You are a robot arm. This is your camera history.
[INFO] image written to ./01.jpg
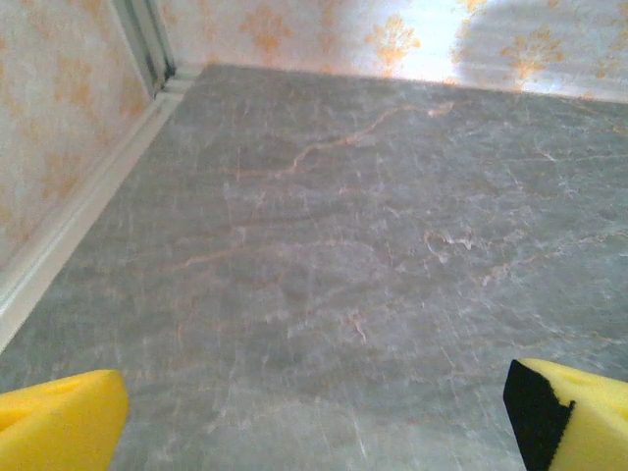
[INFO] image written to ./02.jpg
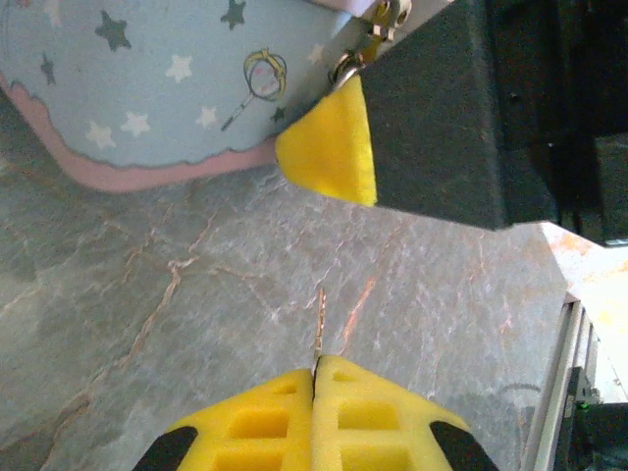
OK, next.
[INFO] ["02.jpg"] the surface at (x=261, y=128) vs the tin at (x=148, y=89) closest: tin at (x=148, y=89)
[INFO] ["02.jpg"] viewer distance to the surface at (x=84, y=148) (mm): 108
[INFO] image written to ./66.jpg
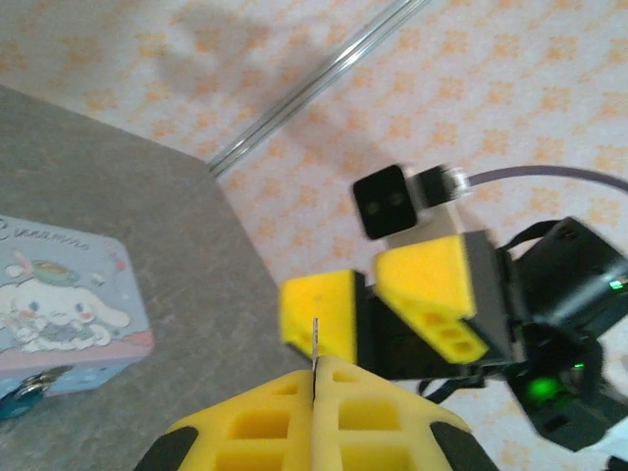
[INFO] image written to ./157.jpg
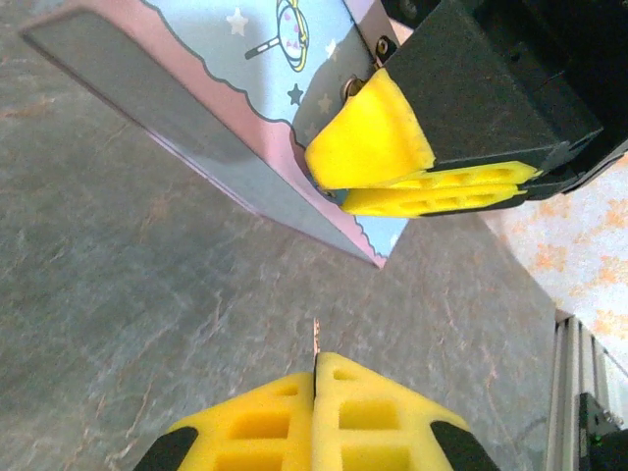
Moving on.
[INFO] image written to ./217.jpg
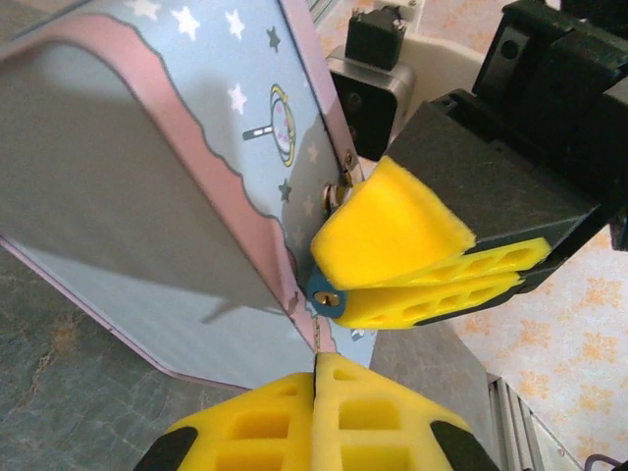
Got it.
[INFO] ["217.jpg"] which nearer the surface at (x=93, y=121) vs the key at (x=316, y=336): surface at (x=93, y=121)
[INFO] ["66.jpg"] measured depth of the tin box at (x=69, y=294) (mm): 313
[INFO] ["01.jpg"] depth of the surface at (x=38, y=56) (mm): 345
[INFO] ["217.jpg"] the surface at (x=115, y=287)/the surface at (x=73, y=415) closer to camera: surface at (x=115, y=287)
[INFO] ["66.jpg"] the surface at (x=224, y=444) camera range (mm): 61
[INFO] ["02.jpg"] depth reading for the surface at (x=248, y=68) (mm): 114
